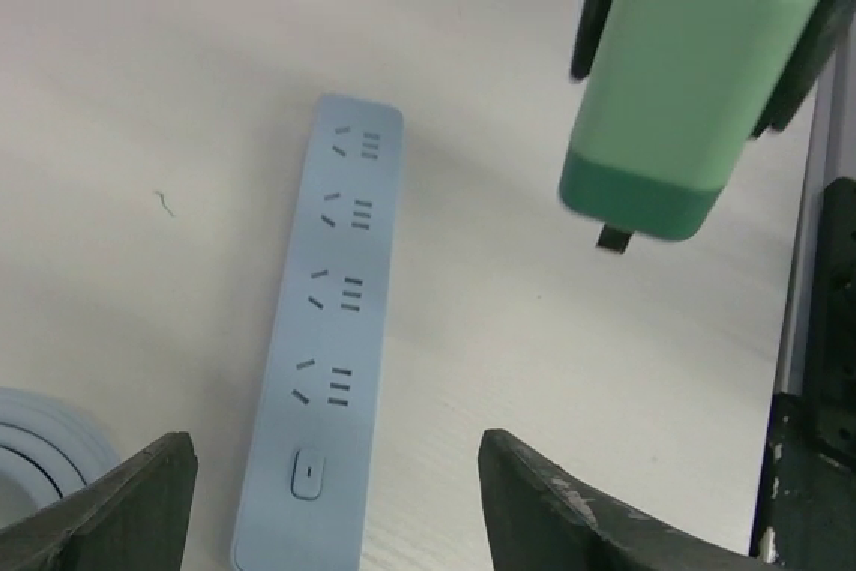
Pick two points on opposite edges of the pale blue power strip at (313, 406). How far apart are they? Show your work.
True span: about 4.3 cm
Edge pixels: (260, 402), (375, 412)
Span in pixels = sqrt((375 - 260)^2 + (412 - 402)^2) = 115 px
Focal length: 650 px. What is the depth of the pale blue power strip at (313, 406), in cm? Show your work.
Depth = focal length * true span / span in pixels = 650 * 4.3 / 115 = 24.3 cm
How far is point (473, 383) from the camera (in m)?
0.293
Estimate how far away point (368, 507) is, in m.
0.259
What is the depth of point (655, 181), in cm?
10.2
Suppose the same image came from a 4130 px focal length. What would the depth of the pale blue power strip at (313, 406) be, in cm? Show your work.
Depth = focal length * true span / span in pixels = 4130 * 4.3 / 115 = 154.4 cm
